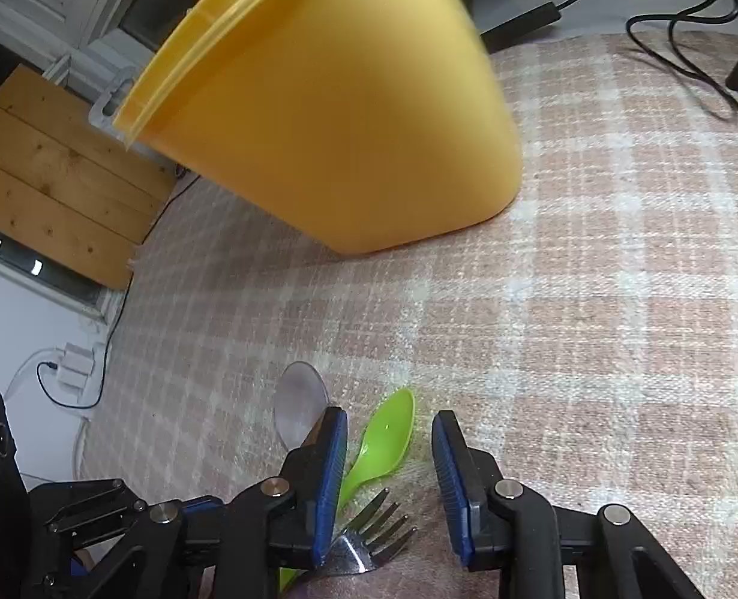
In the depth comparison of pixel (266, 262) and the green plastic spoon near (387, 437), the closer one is the green plastic spoon near (387, 437).
